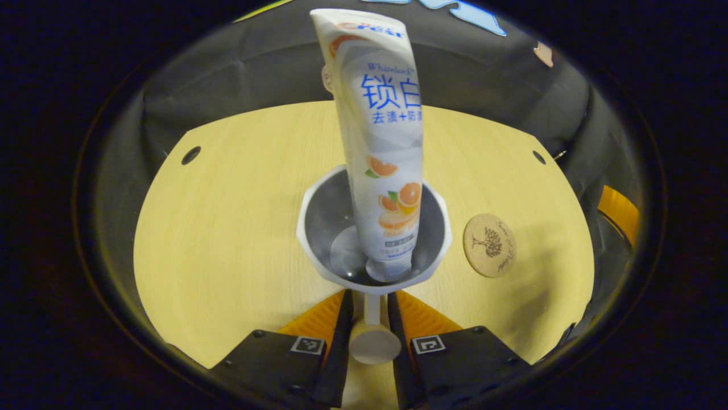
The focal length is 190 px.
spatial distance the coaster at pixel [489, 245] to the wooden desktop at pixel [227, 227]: 13.4in
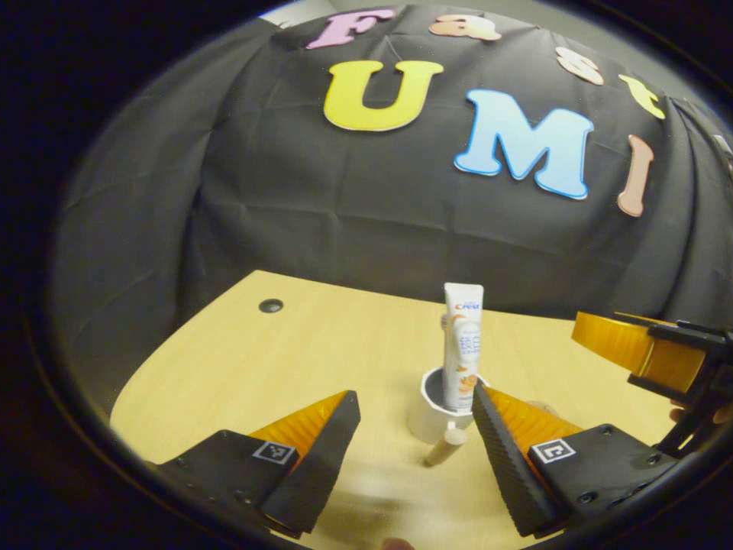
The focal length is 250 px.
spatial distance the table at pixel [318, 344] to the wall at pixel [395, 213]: 17.8in
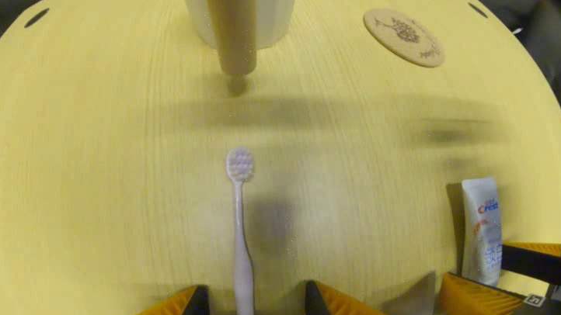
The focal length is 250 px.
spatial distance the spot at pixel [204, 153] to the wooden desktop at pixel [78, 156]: 4.0in
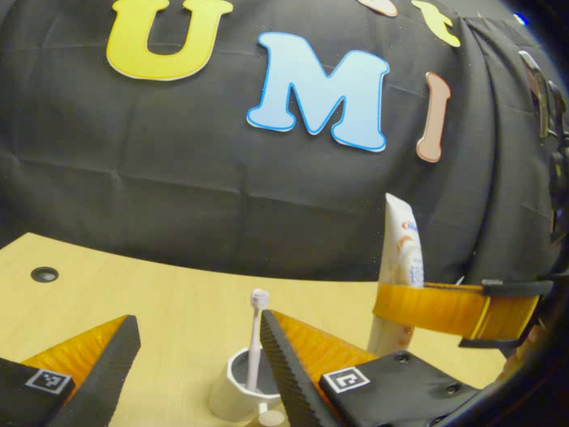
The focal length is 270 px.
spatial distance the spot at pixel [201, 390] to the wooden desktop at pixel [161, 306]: 7.7in
